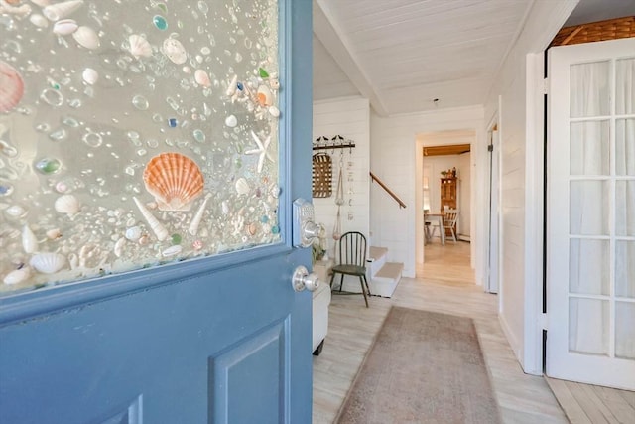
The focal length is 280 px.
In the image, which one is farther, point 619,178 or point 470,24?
point 470,24

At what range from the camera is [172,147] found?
489mm

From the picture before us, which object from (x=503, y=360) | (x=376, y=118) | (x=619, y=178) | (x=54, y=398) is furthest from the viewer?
(x=376, y=118)

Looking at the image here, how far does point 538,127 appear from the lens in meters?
1.85

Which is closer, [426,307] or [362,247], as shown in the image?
[426,307]

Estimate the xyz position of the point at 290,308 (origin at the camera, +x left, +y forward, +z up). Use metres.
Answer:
(0.07, 0.76, -0.26)

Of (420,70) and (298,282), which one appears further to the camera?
(420,70)

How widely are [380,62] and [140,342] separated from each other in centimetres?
290

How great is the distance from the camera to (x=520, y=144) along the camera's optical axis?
2029 millimetres

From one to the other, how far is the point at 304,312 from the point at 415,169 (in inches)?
153

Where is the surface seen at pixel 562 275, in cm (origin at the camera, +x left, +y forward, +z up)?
(-156, 178, -41)

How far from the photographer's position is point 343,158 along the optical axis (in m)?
3.77

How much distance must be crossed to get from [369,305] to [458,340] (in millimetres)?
989

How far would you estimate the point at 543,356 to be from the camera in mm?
1863

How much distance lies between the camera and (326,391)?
5.62 ft

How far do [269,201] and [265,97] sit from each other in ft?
0.83

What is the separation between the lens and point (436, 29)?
2.14 m

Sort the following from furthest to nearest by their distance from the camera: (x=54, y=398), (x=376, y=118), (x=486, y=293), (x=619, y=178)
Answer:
(x=376, y=118) > (x=486, y=293) > (x=619, y=178) > (x=54, y=398)

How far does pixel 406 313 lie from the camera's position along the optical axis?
2.89m

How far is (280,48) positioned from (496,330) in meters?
2.87

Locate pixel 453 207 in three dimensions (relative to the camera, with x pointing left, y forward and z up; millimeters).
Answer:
(-3893, 7969, 142)

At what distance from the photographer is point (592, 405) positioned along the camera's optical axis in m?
1.57

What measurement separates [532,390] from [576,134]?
162 centimetres
